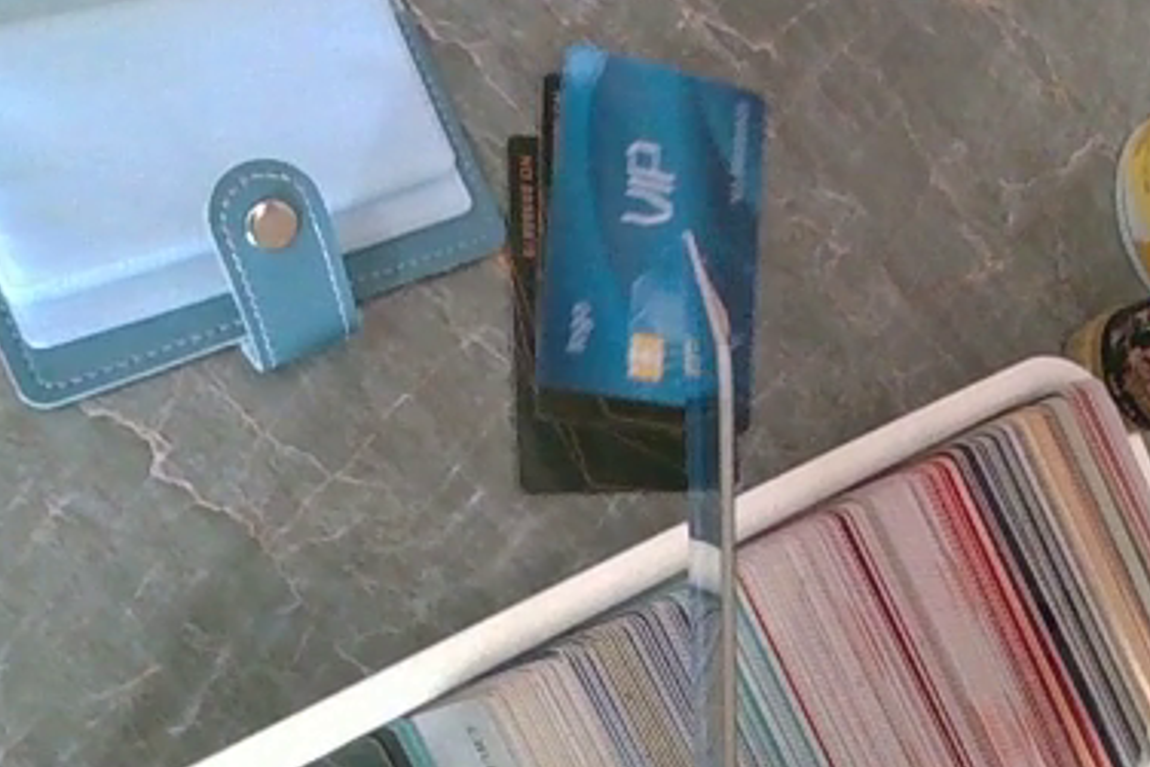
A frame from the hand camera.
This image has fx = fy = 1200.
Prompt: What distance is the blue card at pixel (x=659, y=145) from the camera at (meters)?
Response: In this image, the depth of the blue card at pixel (x=659, y=145) is roughly 0.297m.

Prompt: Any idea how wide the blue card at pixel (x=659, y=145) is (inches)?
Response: The blue card at pixel (x=659, y=145) is approximately 2.1in in width.

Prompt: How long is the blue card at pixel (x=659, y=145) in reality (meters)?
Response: The longest visible dimension of the blue card at pixel (x=659, y=145) is 0.085m.

